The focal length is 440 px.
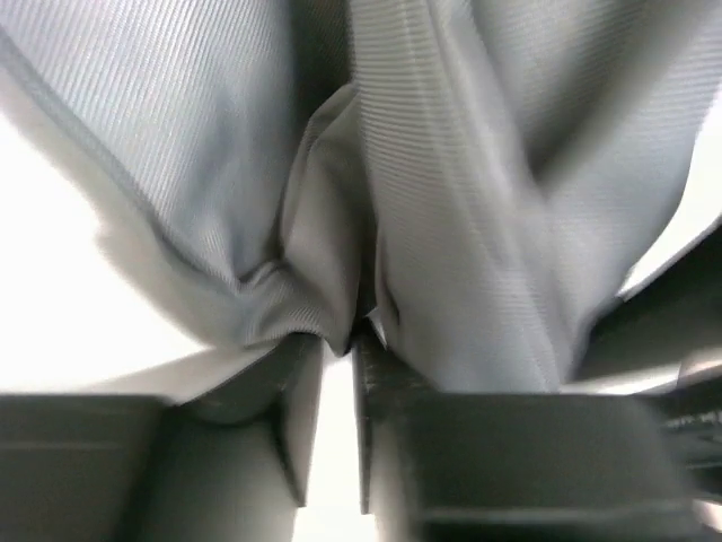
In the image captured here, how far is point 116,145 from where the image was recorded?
0.316 feet

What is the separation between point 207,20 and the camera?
0.095 meters

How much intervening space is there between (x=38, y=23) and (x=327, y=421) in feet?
0.455

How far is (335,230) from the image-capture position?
0.126 metres

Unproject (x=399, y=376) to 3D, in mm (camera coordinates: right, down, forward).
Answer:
(10, 21, 92)

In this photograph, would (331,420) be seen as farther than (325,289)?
Yes

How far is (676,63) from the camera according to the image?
0.081 metres

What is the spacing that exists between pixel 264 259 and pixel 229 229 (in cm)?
1.5

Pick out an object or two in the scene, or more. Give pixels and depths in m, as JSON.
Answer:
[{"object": "clothing", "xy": [451, 169], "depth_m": 0.091}]

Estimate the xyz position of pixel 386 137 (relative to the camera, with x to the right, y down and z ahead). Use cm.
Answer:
(0.7, -2.9, 9.4)

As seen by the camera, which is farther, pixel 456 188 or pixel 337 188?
pixel 337 188

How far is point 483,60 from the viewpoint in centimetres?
8.5

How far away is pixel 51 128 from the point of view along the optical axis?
9.0cm

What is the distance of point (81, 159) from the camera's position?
9.5cm

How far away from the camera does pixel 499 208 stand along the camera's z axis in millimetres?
92

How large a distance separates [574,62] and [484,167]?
2.7 centimetres

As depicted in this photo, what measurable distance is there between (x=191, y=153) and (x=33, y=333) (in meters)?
0.053
